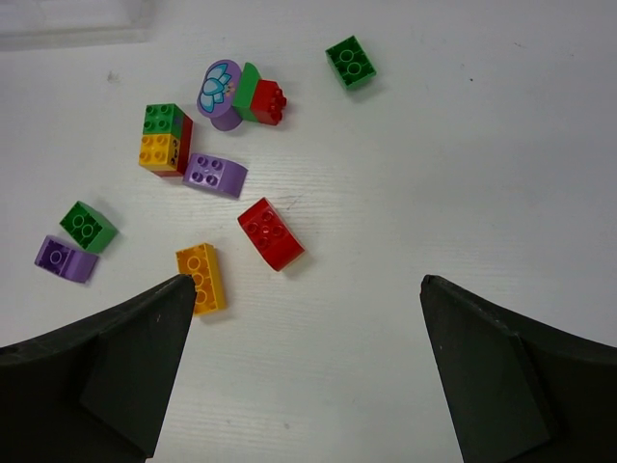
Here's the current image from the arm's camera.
1. Does a tool sliding straight from the curved purple brick at (x=217, y=94) to the green brick at (x=350, y=63) move toward the image's left edge?
no
2. If a tape measure were stretched from the green brick at (x=350, y=63) to the small purple brick at (x=208, y=173), which way would it unroll in the image, right or left?
left
3. If this image were displayed normally, would the orange-yellow brick at (x=198, y=262) show up on the right or left half?
left
4. If this image is rotated 90 degrees clockwise, would the curved purple brick at (x=217, y=94) end up below or above the gripper?
above
5. If the small purple brick at (x=208, y=173) gets towed away from the middle of the image, which side goes last, left or right?
right
